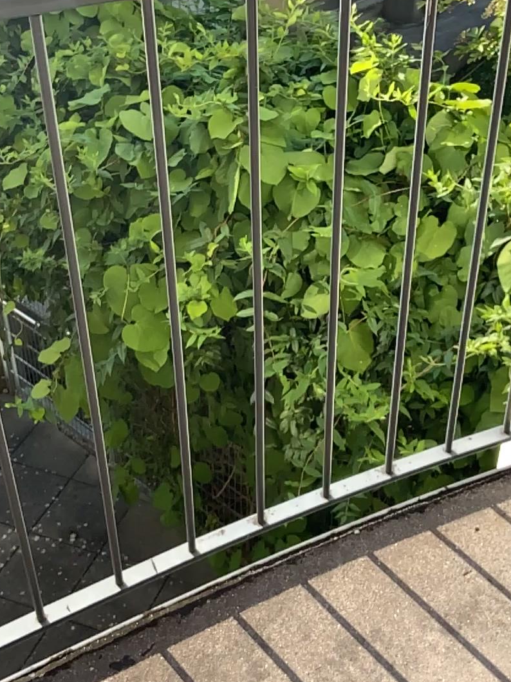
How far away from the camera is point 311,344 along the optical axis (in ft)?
13.3

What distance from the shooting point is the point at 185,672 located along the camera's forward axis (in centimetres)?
162

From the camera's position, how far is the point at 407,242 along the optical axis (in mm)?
2109

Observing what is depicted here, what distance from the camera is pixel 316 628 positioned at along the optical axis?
5.48 ft

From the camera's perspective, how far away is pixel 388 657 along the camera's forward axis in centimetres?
163

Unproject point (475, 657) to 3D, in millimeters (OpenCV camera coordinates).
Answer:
(347, 499, 1628)

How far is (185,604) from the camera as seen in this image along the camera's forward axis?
1712 millimetres

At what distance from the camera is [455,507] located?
1.85m

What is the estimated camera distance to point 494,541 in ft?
5.90

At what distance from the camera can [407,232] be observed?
2.07 meters

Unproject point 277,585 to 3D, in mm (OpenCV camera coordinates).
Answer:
(37, 404, 1730)
